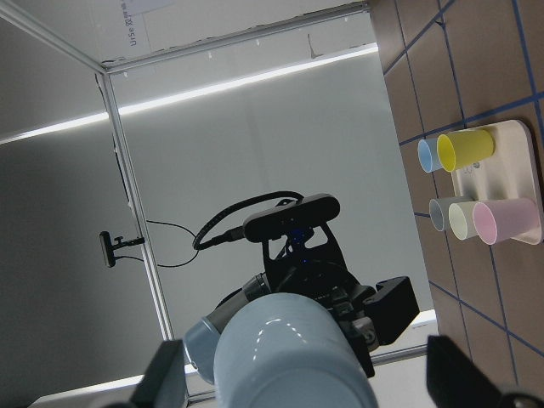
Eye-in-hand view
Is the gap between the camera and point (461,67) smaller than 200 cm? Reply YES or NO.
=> YES
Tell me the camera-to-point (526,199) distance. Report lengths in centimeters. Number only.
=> 68.0
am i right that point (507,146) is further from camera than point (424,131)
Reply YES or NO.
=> NO
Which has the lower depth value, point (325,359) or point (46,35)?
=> point (325,359)
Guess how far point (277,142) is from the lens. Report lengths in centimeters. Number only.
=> 180.8
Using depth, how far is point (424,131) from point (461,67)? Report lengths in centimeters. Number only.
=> 28.3
